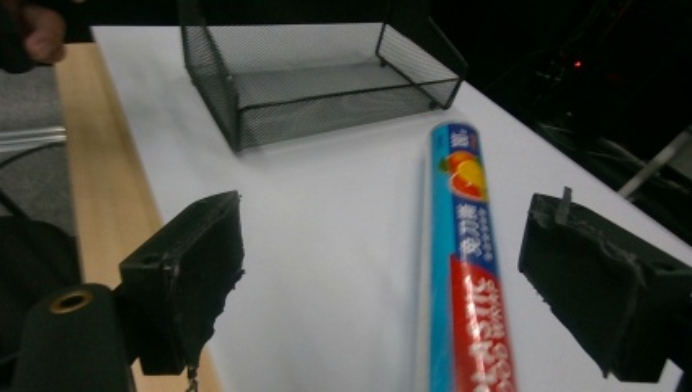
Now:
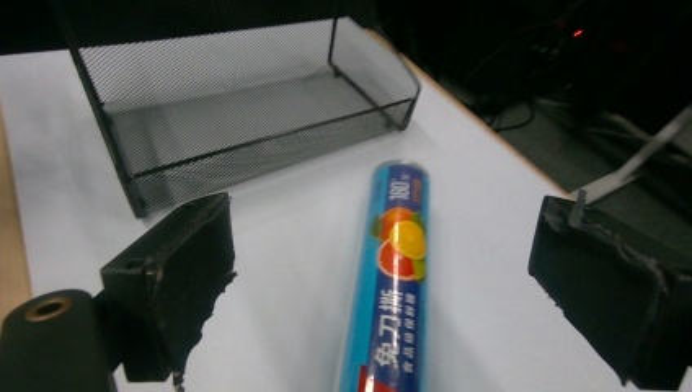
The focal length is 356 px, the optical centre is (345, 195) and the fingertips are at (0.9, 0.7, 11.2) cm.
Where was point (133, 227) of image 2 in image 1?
[228, 161]
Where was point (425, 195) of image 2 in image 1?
[480, 149]
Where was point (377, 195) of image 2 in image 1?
[440, 144]
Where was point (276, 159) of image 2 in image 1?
[339, 117]
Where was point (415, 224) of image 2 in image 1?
[477, 164]
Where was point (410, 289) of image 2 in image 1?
[481, 206]
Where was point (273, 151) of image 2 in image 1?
[336, 108]
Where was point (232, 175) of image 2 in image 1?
[304, 126]
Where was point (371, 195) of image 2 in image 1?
[433, 146]
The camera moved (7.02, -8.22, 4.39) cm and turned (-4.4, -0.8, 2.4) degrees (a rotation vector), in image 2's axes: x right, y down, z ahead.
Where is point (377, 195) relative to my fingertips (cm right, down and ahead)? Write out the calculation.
Match in image 1: (440, 144)
Lens distortion: small
With the camera's turn undone = (440, 144) rotated by (4.4, 0.8, -2.4) degrees = (444, 111)
Parallax in y = 111 - 195 = -84 px
Pixels from centre = 111 - 195 = -84 px
Depth = (focal length × move down - pixels from centre × move ahead) / parallax = (356 × (-8.22) - (-84) × 4.39) / (-84) = (-2926.32 - (-368.76)) / (-84) = -2557.56 / (-84) = 30.4 cm
Right of the camera = (x - centre x) × depth / focal length = (377 - 345) × 30.4 / 356 = 2.7 cm
Down from the camera = (y - centre y) × depth / focal length = (195 - 195) × 30.4 / 356 = 0.0 cm
Offset = (right, down, depth) - fingertips = (2.7, 0.0, 30.4) - (0.9, 0.7, 11.2) = (1.8, -0.7, 19.2) cm
Would the fingertips close on that exact spot? no
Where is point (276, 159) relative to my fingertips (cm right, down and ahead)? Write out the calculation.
Match in image 1: (339, 117)
Lens distortion: small
With the camera's turn undone = (339, 117) rotated by (4.4, 0.8, -2.4) degrees = (340, 88)
Parallax in y = 88 - 159 = -71 px
Pixels from centre = 88 - 195 = -107 px
Depth = (focal length × move down - pixels from centre × move ahead) / parallax = (356 × (-8.22) - (-107) × 4.39) / (-71) = (-2926.32 - (-469.73)) / (-71) = -2456.59 / (-71) = 34.6 cm
Right of the camera = (x - centre x) × depth / focal length = (276 - 345) × 34.6 / 356 = -6.7 cm
Down from the camera = (y - centre y) × depth / focal length = (159 - 195) × 34.6 / 356 = -3.5 cm
Offset = (right, down, depth) - fingertips = (-6.7, -3.5, 34.6) - (0.9, 0.7, 11.2) = (-7.6, -4.2, 23.4) cm
Would the fingertips close on that exact spot? no
